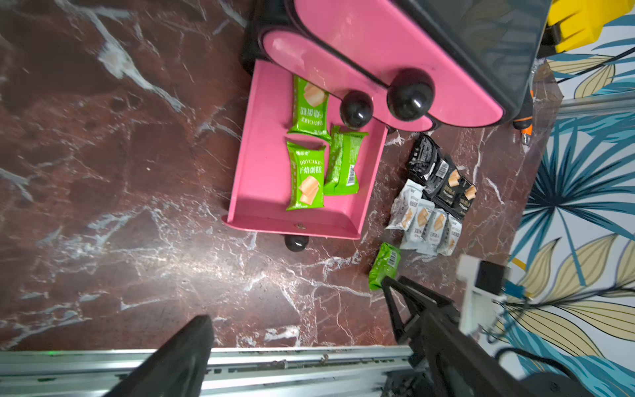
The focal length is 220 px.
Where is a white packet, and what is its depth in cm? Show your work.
Pixel: (406, 201)
Opposite edges: (396, 229), (413, 182)
Size in pixels = √((413 - 396)² + (229 - 182)²) = 50 px
True size ≈ 7.7 cm
Depth = focal length · true size / size in pixels = 220 · 7.7 / 50 = 33.9 cm
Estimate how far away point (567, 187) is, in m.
0.617
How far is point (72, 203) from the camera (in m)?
0.192
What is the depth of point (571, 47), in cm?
28.4
